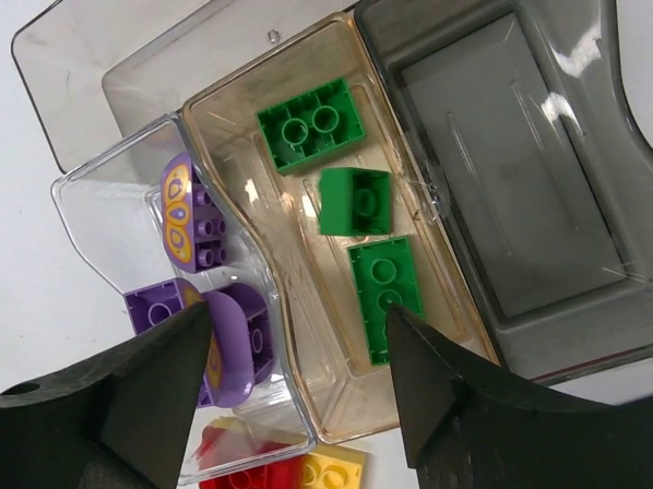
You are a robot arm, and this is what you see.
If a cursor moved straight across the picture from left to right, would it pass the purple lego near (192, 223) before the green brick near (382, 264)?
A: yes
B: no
A

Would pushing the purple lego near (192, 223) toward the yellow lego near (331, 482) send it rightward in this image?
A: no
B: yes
B

